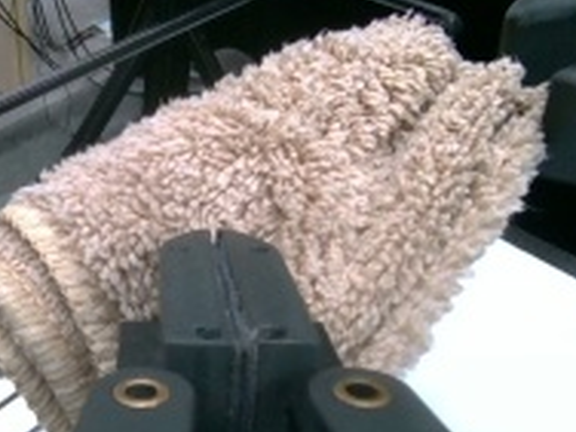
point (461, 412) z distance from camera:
434 millimeters
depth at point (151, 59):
1509 millimeters
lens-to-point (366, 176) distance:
130 millimeters
